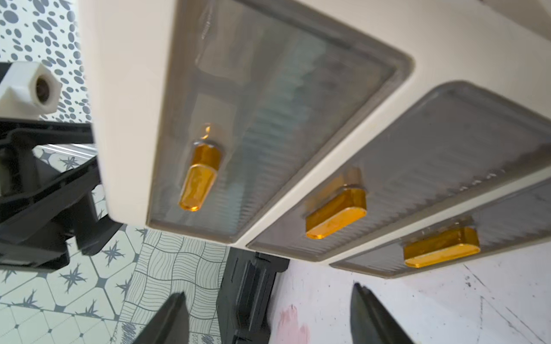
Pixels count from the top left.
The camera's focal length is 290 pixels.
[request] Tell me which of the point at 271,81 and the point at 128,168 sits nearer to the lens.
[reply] The point at 271,81
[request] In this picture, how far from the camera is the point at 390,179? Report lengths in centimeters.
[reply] 13.4cm
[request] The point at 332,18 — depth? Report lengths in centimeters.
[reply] 7.1cm
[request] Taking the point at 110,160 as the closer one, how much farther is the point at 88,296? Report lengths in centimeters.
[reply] 48.1cm
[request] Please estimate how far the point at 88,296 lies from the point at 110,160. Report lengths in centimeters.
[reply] 62.1cm
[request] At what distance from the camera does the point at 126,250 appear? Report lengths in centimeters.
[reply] 67.1cm
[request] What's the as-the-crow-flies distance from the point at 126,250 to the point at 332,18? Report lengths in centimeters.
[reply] 72.6cm
